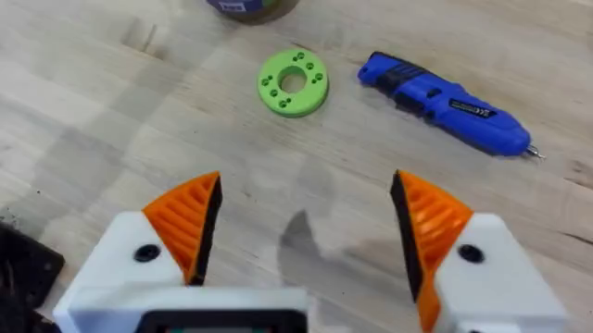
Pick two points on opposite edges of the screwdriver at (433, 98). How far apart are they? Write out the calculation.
True span ≈ 23.4 cm
Edges: (366, 63), (541, 155)
Apparent span = sqrt((541 - 366)^2 + (155 - 63)^2) = 198 px
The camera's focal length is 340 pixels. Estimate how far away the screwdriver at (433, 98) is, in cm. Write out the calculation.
Depth = focal length * true span / apparent span = 340 * 23.4 / 198 = 40.2 cm
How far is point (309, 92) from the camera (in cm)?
42.3
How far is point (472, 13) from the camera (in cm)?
44.6
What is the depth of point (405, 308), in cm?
38.0
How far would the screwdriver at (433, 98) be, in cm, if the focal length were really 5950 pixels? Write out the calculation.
Depth = focal length * true span / apparent span = 5950 * 23.4 / 198 = 703.2 cm
